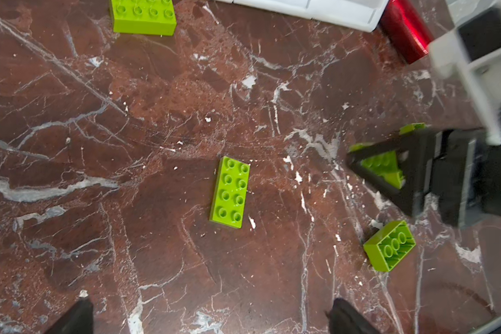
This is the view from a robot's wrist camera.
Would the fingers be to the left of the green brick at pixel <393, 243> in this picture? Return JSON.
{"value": true}
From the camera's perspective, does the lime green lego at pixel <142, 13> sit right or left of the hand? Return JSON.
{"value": "left"}
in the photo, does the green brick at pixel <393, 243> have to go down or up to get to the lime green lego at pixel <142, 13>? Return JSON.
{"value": "up"}
